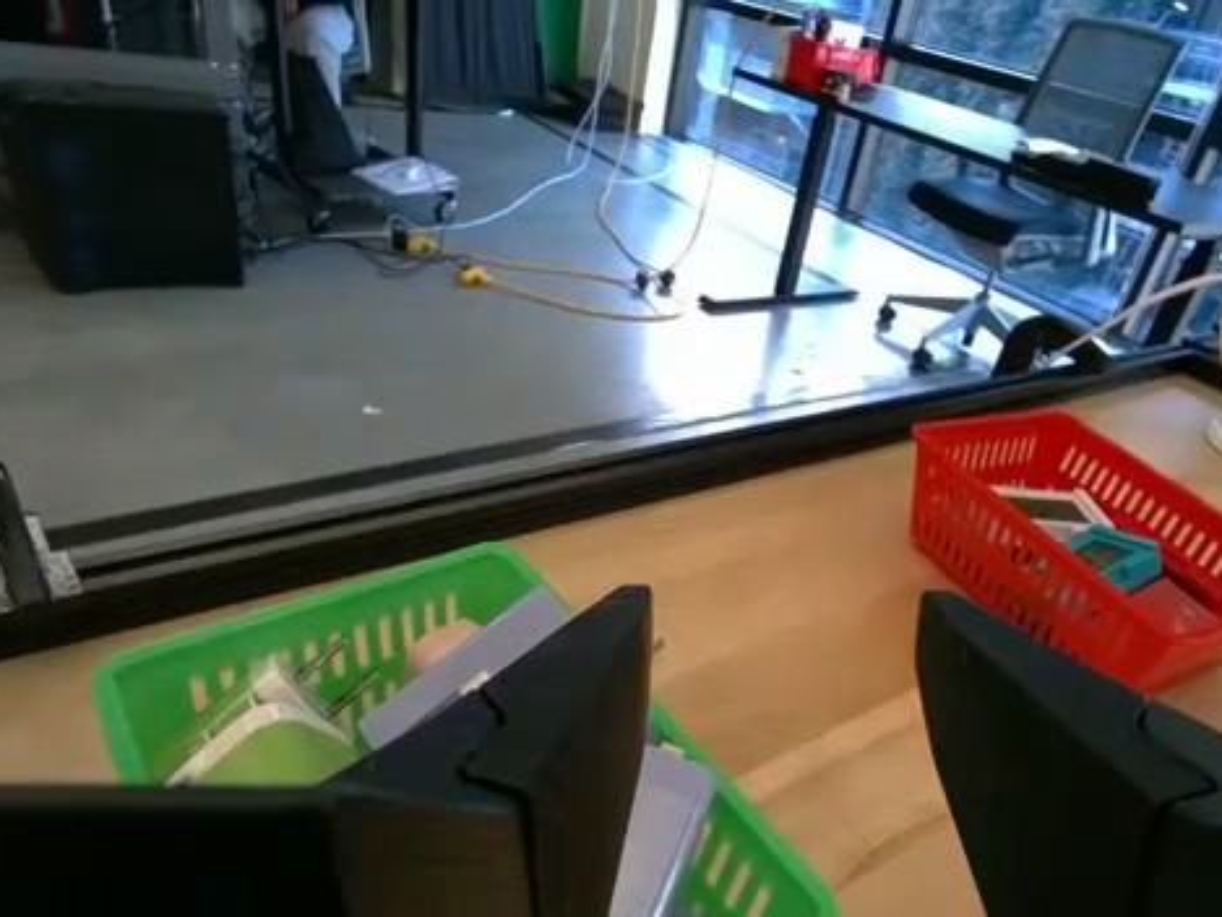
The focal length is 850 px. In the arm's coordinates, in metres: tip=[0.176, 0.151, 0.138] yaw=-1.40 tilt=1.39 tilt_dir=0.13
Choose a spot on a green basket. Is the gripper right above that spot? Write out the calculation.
Green basket: at (254, 649)
Going straight down, the gripper lands: below the image
Error right in the image ≈ -0.110 m
Error up in the image ≈ 0.083 m
Image right, in the arm's axes = (cos(yaw), sin(yaw)) = (cos(-1.40), sin(-1.40)) = (0.170, -0.985)
Image up, in the arm's axes = (-sin(yaw), cos(yaw)) = (0.985, 0.170)
Move = error right × image right + error up × image up = -0.110 × (0.170, -0.985) + 0.083 × (0.985, 0.170) = (0.063, 0.122) m
Target = tip + move = (0.176, 0.151) + (0.063, 0.122) = (0.239, 0.273) m
Distance to move = √(0.063² + 0.122²) = 0.137 m
Lined up (within 0.02 m)? 0.137 ≥ 0.02, so no
